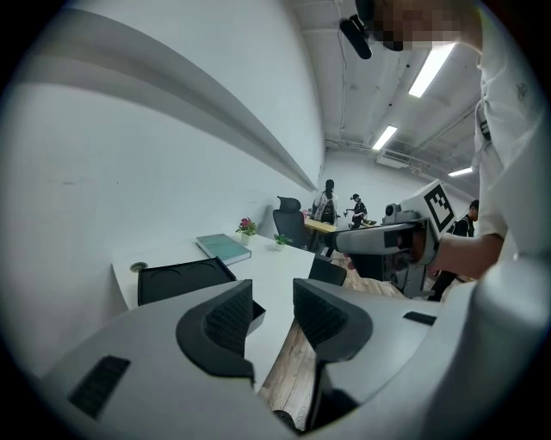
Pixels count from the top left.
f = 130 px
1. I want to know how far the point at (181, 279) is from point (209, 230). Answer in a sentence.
The point at (181, 279) and point (209, 230) sit about 0.49 m from each other.
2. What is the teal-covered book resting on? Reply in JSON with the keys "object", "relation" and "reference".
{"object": "teal-covered book", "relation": "on", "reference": "white desk"}
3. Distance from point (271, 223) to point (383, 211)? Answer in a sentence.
The actual distance between point (383, 211) and point (271, 223) is close to 4.33 m.
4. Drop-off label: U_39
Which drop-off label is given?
The drop-off label given is U_39.
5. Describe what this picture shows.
A wide-angle view past a gripper's two dark-tipped jaws shows a white desk with a book, a black tray and small potted plants, with a person holding a device on the right and other people further back in the room.
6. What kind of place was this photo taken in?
It looks like an indoor office or workspace with white walls and ceiling lights.
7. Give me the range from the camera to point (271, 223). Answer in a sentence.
The camera's distance to point (271, 223) comes out to 1.63 m.
